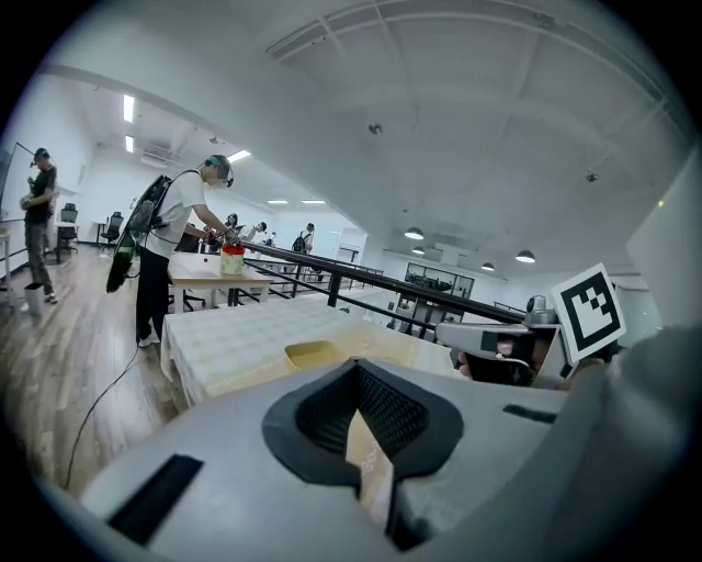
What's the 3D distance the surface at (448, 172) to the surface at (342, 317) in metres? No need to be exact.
3.8 meters

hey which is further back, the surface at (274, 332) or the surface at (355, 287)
the surface at (355, 287)

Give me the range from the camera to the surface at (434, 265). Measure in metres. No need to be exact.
6.8 meters

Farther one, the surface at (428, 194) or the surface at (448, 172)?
the surface at (428, 194)

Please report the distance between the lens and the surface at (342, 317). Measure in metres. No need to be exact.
0.9 meters

